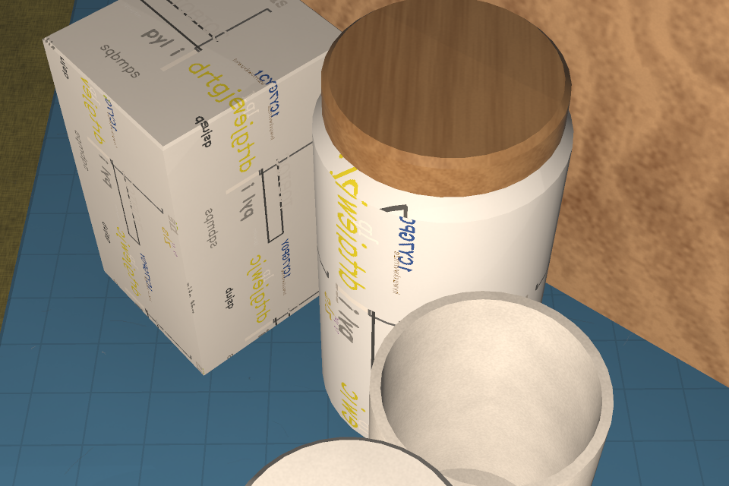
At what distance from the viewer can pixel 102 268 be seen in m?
0.477

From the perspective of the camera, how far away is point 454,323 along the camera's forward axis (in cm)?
34.7

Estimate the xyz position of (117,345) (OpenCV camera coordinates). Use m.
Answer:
(-0.094, 0.039, 0.453)

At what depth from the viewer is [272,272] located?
43.4 cm

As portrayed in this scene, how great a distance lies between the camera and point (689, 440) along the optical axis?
42.8 centimetres

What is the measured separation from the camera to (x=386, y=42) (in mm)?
337

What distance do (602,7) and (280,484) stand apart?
179 mm

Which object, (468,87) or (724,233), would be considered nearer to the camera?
(468,87)

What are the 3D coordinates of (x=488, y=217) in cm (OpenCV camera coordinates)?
(3.3, -0.7, 32.1)

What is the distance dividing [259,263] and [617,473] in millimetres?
147

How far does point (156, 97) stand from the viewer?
0.364 meters

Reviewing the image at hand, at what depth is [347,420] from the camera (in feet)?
1.390

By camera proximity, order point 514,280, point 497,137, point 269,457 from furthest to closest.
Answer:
1. point 269,457
2. point 514,280
3. point 497,137

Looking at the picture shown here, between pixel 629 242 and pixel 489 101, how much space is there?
12.7 cm

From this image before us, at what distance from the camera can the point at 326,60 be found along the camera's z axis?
0.334 metres

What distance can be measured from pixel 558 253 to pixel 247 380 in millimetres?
128

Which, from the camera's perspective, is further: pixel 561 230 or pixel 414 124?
pixel 561 230

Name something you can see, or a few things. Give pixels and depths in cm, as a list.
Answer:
- jar (431, 171): 31.0 cm
